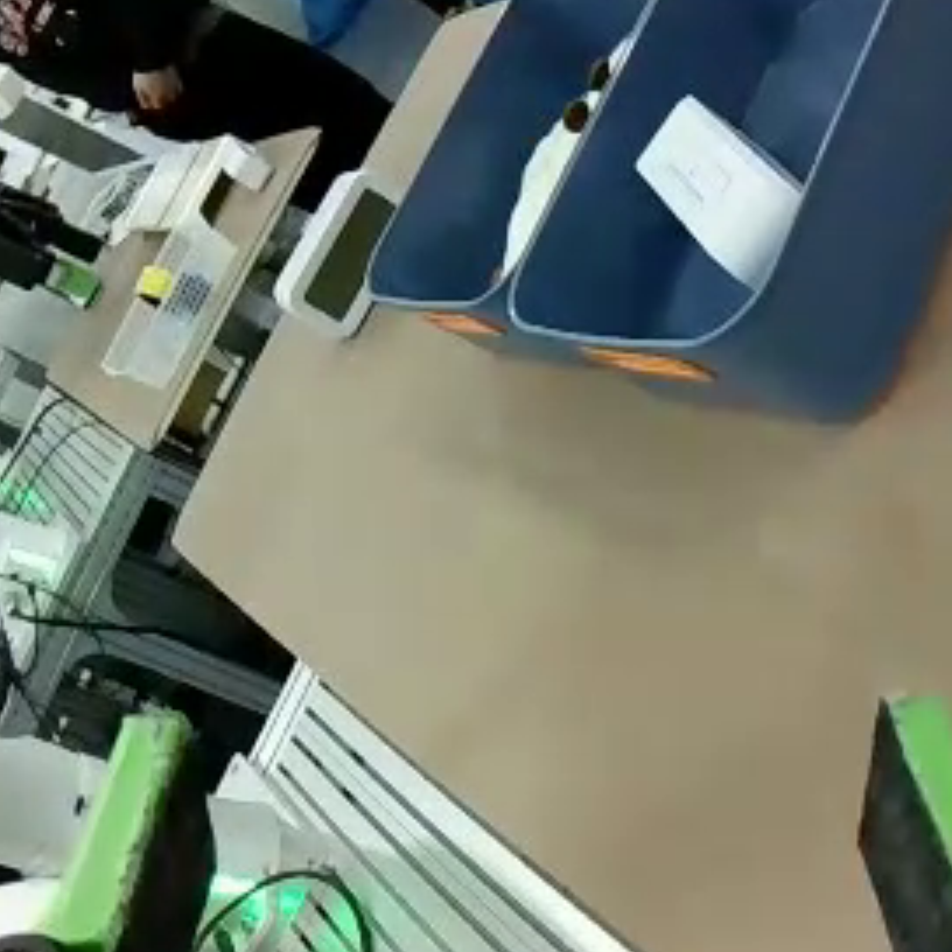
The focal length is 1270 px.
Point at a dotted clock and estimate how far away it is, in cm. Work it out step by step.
Pixel: (722, 180)
Opposite edges: (688, 232), (758, 149)
Size in pixels = √((758 - 688)² + (232 - 149)²) = 109 px
Actual size ≈ 5.0 cm
Distance = focal length · actual size / size in pixels = 1270 · 5.0 / 109 = 58.3 cm
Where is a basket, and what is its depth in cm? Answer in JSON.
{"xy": [918, 40], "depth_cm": 51.3}
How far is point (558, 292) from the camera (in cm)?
66.6
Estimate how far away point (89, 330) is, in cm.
260.5
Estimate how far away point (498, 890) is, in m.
0.81
